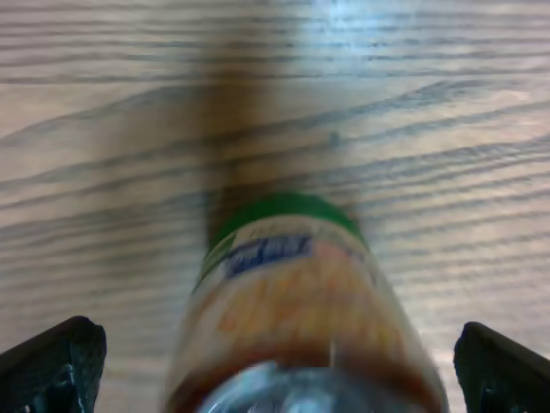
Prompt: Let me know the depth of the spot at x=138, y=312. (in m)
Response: 0.164 metres

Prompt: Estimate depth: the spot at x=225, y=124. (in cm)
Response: 13.6 centimetres

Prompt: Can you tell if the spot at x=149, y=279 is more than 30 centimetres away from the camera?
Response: nope

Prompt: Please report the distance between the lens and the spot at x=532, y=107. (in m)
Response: 0.135 metres

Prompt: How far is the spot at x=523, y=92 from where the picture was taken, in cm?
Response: 13.3 centimetres

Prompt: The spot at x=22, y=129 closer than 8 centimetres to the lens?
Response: nope

